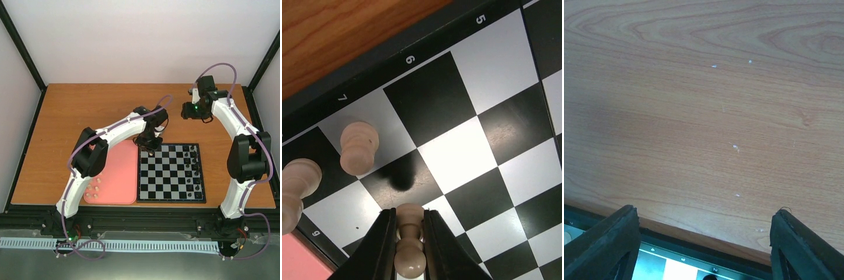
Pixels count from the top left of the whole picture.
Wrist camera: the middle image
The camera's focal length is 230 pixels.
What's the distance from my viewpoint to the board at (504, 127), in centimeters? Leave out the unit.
11
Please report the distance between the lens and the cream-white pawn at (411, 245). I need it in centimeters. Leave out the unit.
8
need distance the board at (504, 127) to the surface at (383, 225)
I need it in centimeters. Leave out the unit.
7
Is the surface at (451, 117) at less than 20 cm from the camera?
Yes.
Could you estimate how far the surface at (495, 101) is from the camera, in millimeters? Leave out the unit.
106
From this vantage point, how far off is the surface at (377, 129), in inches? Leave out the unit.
4
